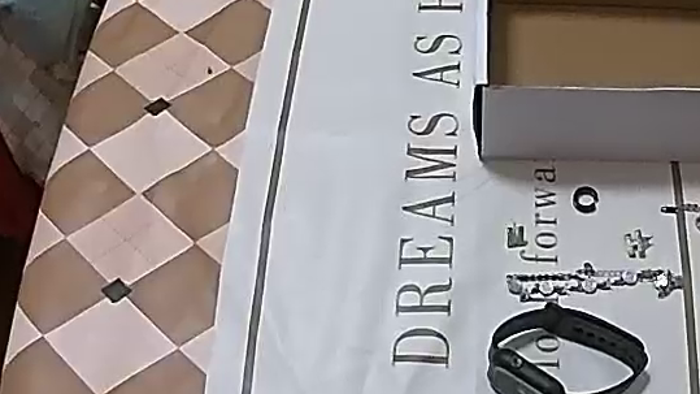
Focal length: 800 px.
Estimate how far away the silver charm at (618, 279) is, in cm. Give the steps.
Physical span ≈ 9.3 cm
Opposite edges: (507, 284), (682, 277)
Apparent span = √((682 - 507)² + (284 - 277)²) = 175 px
Depth = focal length · physical span / apparent span = 800 · 9.3 / 175 = 42.5 cm
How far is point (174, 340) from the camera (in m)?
0.396
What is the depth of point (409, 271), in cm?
41.4
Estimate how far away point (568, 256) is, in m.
0.416
